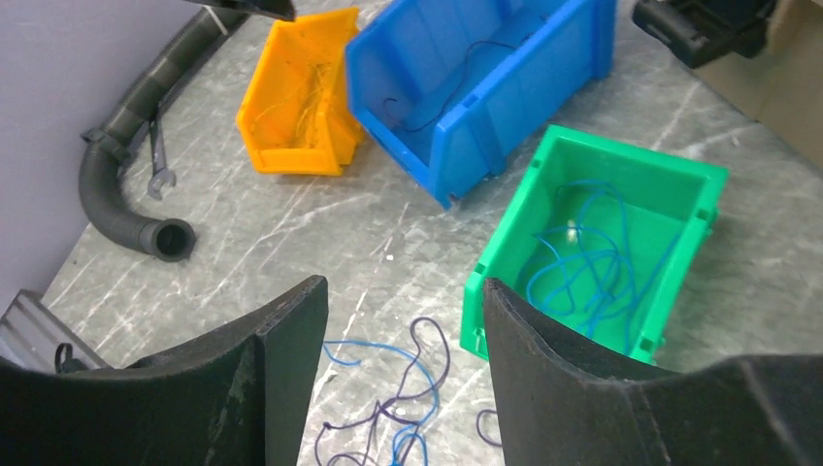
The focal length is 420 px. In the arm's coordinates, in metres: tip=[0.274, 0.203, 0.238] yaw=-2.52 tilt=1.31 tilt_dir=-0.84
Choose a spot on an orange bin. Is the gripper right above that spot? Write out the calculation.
Orange bin: pixel (301, 131)
Where the gripper would land: (519, 358)
Gap right in the picture ≈ -0.243 m
Gap up in the picture ≈ 0.284 m
Picture right, in the arm's axes = (cos(yaw), sin(yaw)) = (cos(-2.52), sin(-2.52)) = (-0.813, -0.582)
Picture up, in the arm's axes = (-sin(yaw), cos(yaw)) = (0.582, -0.813)
Move = gap right × picture right + gap up × picture up = -0.243 × (-0.813, -0.582) + 0.284 × (0.582, -0.813) = (0.363, -0.089) m
Target = tip + move = (0.274, 0.203) + (0.363, -0.089) = (0.637, 0.114) m
Length of the move = √(0.363² + (-0.089)²) = 0.374 m
Lined up (within 0.02 m)? 0.374 ≥ 0.02, so no
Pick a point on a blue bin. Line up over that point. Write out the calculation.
Blue bin: pixel (467, 68)
Where the gripper would land: (519, 358)
Gap right in the picture ≈ -0.026 m
Gap up in the picture ≈ 0.306 m
Picture right, in the arm's axes = (cos(yaw), sin(yaw)) = (cos(-2.52), sin(-2.52)) = (-0.813, -0.582)
Picture up, in the arm's axes = (-sin(yaw), cos(yaw)) = (0.582, -0.813)
Move = gap right × picture right + gap up × picture up = -0.026 × (-0.813, -0.582) + 0.306 × (0.582, -0.813) = (0.199, -0.234) m
Target = tip + move = (0.274, 0.203) + (0.199, -0.234) = (0.473, -0.031) m
Length of the move = √(0.199² + (-0.234)²) = 0.307 m
Lined up already (within 0.02 m)? 0.307 ≥ 0.02, so no
